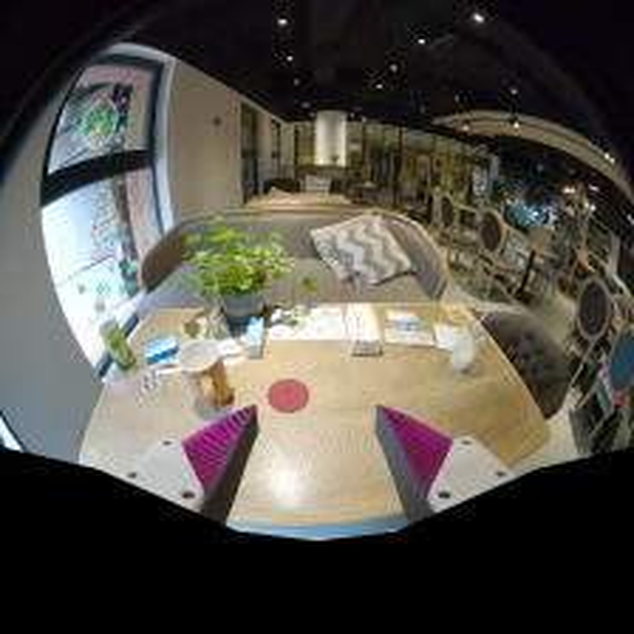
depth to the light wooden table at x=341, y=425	44.6 centimetres.
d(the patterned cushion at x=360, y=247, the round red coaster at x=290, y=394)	108.7 centimetres.
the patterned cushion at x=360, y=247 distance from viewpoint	138.4 centimetres.
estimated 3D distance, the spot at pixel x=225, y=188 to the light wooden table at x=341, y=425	300.3 centimetres.
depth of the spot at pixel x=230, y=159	257.8 centimetres.
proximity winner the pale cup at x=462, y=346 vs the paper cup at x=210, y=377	The paper cup.
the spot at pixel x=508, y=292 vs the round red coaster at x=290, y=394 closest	The round red coaster at x=290, y=394.
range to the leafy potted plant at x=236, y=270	59.3 centimetres.
